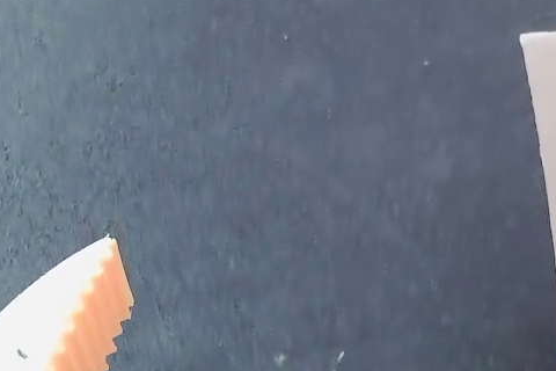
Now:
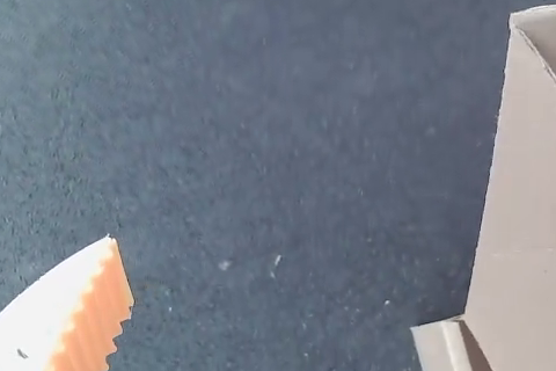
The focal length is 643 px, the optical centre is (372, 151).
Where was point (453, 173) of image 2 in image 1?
[531, 266]
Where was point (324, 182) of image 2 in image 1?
[395, 273]
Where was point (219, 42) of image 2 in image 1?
[279, 109]
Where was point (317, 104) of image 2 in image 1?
[388, 187]
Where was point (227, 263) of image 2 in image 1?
[283, 357]
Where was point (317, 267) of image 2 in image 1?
[384, 365]
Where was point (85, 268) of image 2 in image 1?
on the gripper
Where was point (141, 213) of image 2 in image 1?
[186, 296]
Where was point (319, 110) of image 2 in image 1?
[390, 193]
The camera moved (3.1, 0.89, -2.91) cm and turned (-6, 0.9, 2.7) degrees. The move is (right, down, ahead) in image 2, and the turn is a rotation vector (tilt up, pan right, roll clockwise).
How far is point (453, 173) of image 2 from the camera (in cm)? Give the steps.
Match in image 1: (531, 266)
Lens distortion: too large to triangulate
Depth by eye ≈ 32.2 cm
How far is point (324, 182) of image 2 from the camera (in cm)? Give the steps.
Match in image 1: (395, 273)
Lens distortion: small
With the camera's turn undone = (395, 273) rotated by (6, -0.9, -2.7) degrees = (389, 203)
Disparity in x = 389 − 324 = 65 px
Pixels from centre = 389 − 372 = 17 px
Depth = (focal length × move right − pixels from centre × move ahead) ÷ disparity = (643 × 3.1 − 17 × (-2.91)) ÷ 65 = (1993.3 − (-49.47)) ÷ 65 = 2042.77 ÷ 65 = 31.4 cm
